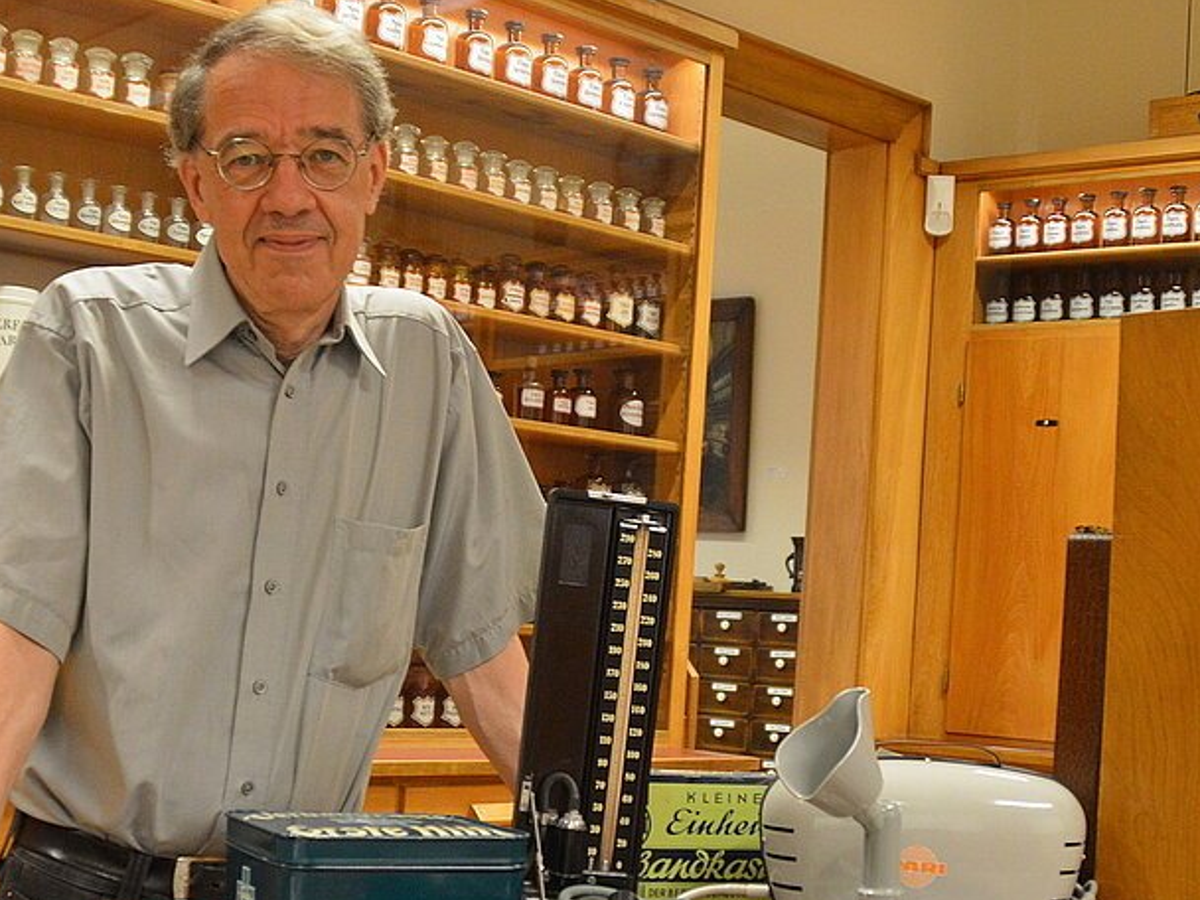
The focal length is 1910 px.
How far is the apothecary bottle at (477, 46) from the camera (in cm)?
430.5
